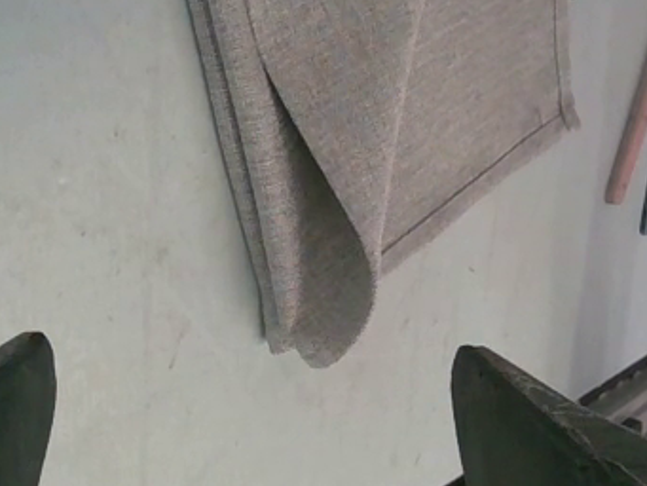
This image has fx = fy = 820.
I want to know how far pixel (x=200, y=433) is from pixel (x=0, y=232).
1. 393 mm
2. 105 mm
3. 204 mm
4. 55 mm
2. 105 mm
I want to know how far pixel (x=570, y=88) is from pixel (x=405, y=160).
1. 99 mm
2. 254 mm
3. 159 mm
3. 159 mm
I want to know how far pixel (x=188, y=171) is from pixel (x=238, y=317).
1. 31 mm
2. 57 mm
2. 57 mm
In terms of depth, which comes first from the camera: pixel (x=420, y=168) or pixel (x=570, y=88)?
1. pixel (x=570, y=88)
2. pixel (x=420, y=168)
2. pixel (x=420, y=168)
Which is further into the scene, pixel (x=405, y=160) or pixel (x=200, y=433)?
1. pixel (x=200, y=433)
2. pixel (x=405, y=160)
2. pixel (x=405, y=160)
